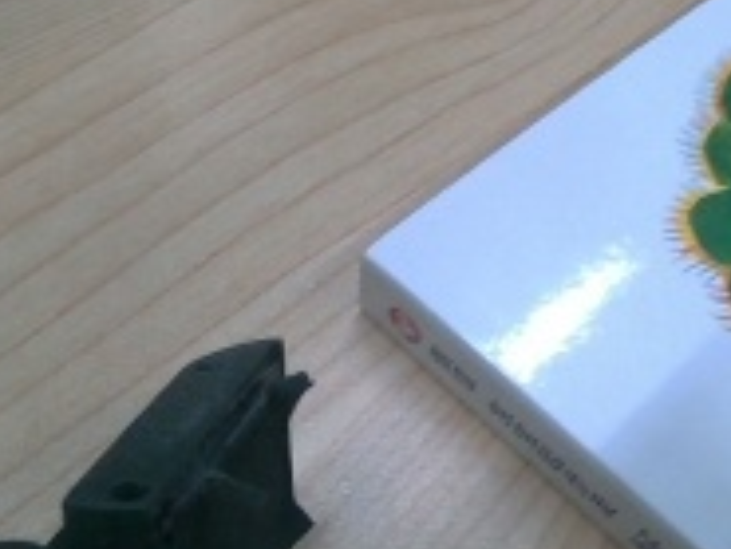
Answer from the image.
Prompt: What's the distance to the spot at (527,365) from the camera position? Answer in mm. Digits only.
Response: 113

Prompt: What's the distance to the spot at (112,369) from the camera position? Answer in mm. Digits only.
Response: 129

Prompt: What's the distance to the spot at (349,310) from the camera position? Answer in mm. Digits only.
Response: 135

